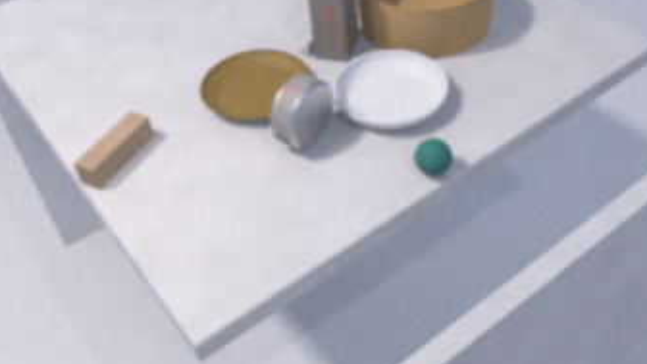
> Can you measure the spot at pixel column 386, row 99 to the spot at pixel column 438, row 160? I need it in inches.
6.0
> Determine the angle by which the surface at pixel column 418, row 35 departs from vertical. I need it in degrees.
2
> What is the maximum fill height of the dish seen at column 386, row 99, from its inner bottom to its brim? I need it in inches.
0.9
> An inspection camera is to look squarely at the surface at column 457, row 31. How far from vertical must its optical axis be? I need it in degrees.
88
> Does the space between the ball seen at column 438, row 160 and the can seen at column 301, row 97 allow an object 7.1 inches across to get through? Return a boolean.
false
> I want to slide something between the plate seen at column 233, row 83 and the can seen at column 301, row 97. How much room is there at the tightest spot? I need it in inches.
0.7
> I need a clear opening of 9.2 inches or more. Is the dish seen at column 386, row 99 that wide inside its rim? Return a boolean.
false
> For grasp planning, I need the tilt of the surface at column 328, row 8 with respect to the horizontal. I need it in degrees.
90
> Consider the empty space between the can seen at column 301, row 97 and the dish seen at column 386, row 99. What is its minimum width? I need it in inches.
0.3
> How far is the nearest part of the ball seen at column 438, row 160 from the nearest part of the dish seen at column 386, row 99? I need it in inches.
1.6
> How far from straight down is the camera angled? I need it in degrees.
44
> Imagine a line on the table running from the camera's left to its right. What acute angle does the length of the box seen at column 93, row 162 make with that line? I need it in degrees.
61
